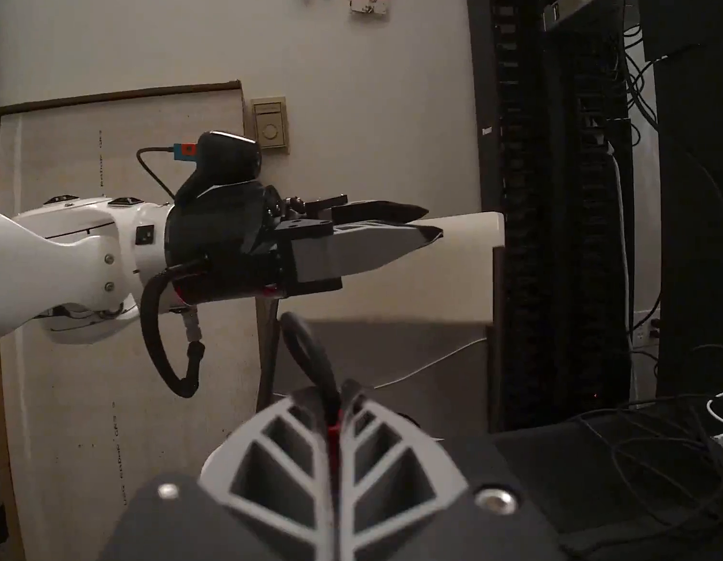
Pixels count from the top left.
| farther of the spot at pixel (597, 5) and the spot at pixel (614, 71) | the spot at pixel (614, 71) |
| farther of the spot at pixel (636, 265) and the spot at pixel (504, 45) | the spot at pixel (636, 265) |
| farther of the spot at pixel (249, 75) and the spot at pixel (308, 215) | the spot at pixel (249, 75) |
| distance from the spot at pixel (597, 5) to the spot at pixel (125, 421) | 130.9 centimeters |
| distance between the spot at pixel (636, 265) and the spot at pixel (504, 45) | 70.5 centimeters |
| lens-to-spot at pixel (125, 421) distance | 97.4 centimeters |
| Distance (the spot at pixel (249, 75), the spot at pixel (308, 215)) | 92.2 centimeters |
